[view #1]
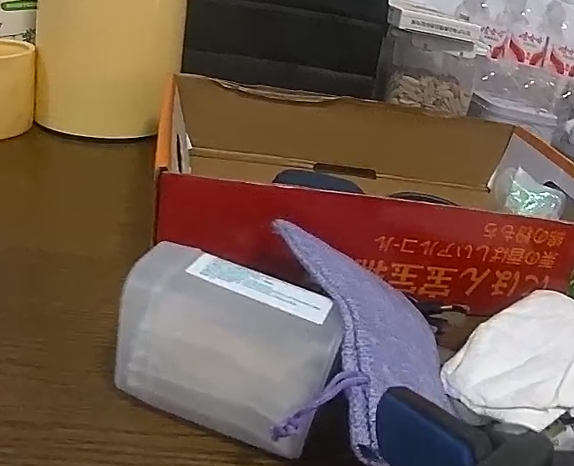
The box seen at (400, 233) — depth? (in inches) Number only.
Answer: 13.2
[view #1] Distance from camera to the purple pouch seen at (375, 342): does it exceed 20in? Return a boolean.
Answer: False
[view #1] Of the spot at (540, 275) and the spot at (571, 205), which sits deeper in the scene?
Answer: spot at (571, 205)
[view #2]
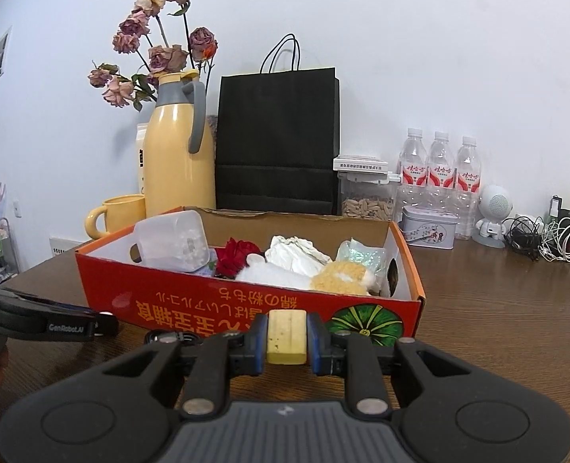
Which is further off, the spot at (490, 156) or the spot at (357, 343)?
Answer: spot at (490, 156)
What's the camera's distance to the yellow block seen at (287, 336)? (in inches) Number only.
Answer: 4.2
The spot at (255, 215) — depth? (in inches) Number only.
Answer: 17.2
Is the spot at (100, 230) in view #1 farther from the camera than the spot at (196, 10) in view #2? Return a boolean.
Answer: False
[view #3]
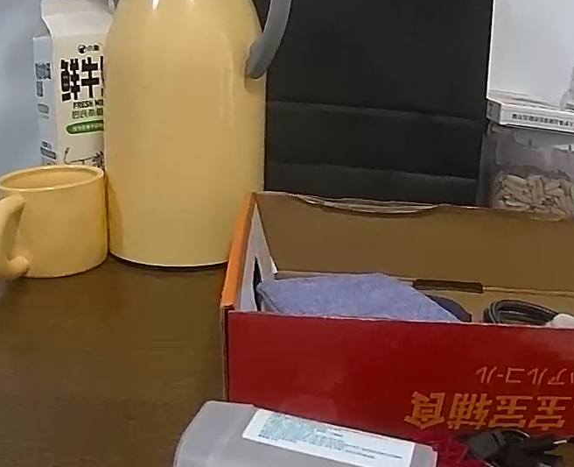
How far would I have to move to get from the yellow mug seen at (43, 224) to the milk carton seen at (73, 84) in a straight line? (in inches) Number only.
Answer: 6.1
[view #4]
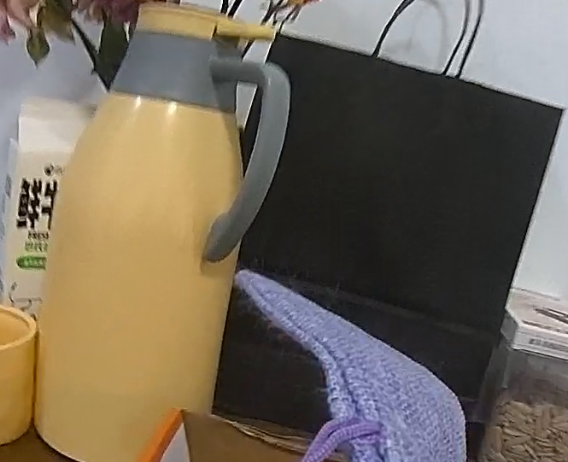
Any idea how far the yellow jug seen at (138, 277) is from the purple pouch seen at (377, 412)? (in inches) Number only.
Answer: 12.0
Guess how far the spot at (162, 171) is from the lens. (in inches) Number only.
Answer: 15.8
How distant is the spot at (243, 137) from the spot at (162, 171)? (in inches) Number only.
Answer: 6.1
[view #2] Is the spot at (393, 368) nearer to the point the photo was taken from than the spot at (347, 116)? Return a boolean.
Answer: True
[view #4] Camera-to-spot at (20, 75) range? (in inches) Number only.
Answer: 26.6
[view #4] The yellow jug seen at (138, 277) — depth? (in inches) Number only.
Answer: 15.9
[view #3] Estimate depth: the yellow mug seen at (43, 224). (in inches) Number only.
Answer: 19.9
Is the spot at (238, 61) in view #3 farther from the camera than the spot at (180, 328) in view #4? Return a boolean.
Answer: True
